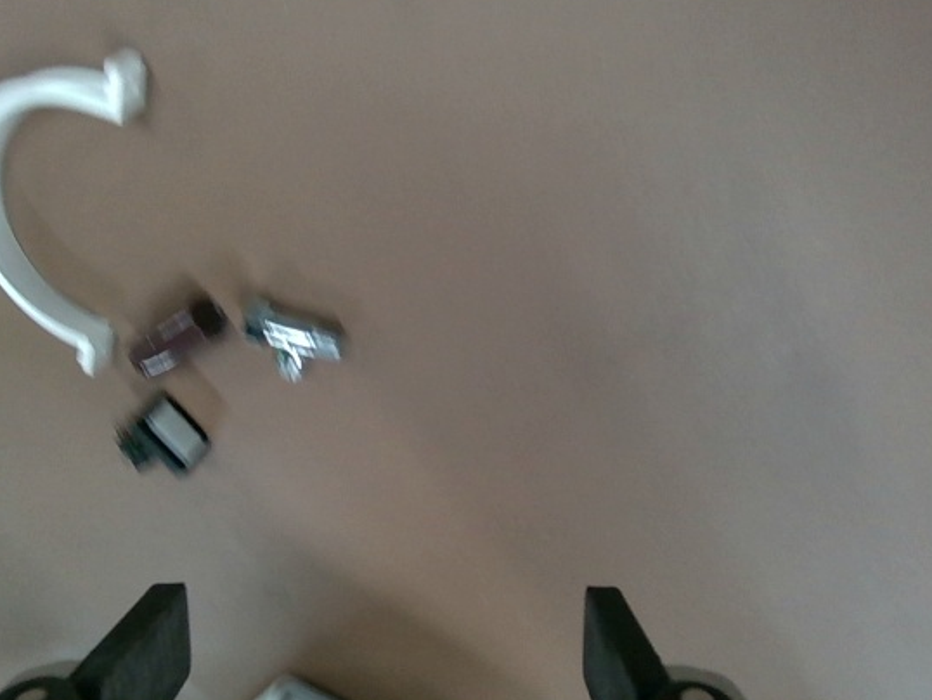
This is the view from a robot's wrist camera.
How far apart are the jaw tips and the white curved plastic clip @ 108,94 (cm)? Just the number.
=> 30.5
